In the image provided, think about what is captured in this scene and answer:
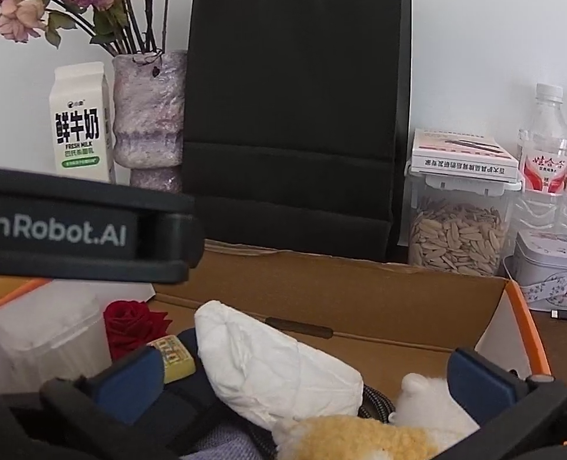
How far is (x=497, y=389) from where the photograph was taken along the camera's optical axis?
9.5 cm

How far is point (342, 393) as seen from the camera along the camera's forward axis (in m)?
0.246

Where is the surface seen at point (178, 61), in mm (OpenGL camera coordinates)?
(-129, 206, -497)

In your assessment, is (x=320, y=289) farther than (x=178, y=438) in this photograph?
Yes

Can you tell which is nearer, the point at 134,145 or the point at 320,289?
the point at 320,289

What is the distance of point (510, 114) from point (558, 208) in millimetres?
126

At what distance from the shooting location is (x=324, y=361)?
268 mm

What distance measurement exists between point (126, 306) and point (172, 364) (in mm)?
101

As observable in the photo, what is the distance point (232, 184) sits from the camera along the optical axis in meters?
0.504

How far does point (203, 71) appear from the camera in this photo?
480 millimetres

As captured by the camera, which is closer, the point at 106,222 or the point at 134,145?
the point at 106,222

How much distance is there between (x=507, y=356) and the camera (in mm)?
245

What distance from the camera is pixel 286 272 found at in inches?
13.63

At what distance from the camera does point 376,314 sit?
1.093 feet

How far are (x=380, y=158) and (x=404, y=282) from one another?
15.6 cm

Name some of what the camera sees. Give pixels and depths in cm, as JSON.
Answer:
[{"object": "red rose", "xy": [133, 320], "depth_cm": 30.6}, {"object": "frosted plastic container", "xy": [42, 335], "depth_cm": 20.9}]

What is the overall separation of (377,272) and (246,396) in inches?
5.83

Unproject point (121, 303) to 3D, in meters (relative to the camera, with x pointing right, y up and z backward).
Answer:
(-0.125, -0.055, -0.318)
